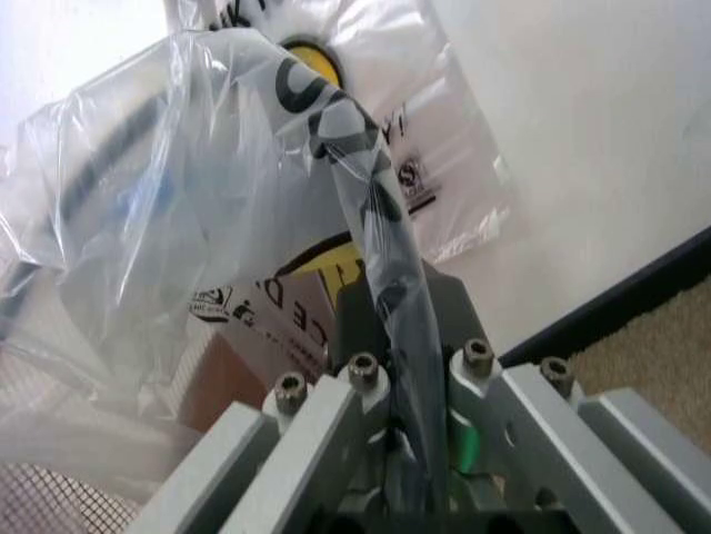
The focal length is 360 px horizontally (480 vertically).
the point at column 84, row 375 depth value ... 17 cm
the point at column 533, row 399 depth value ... 7 cm
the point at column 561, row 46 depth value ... 35 cm
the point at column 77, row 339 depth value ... 17 cm
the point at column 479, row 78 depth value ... 36 cm
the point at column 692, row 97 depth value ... 36 cm
